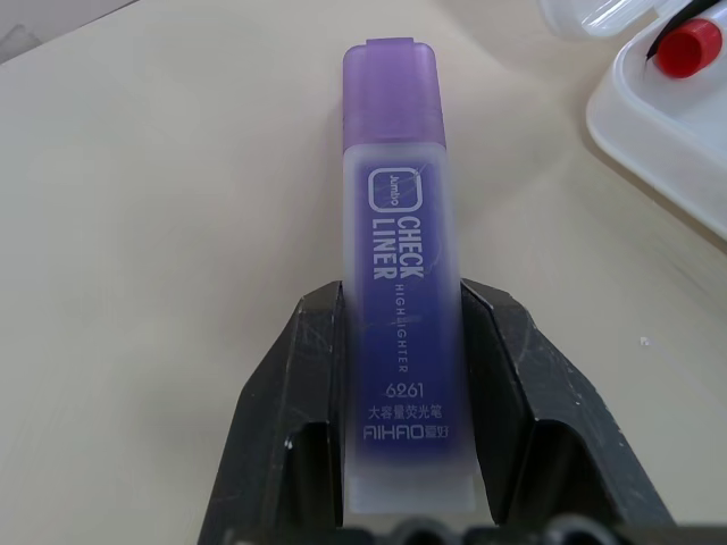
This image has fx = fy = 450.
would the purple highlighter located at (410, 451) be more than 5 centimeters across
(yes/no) No
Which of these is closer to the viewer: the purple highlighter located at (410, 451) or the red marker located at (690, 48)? The purple highlighter
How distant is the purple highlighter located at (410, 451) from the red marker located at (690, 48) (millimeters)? ~130 millimeters
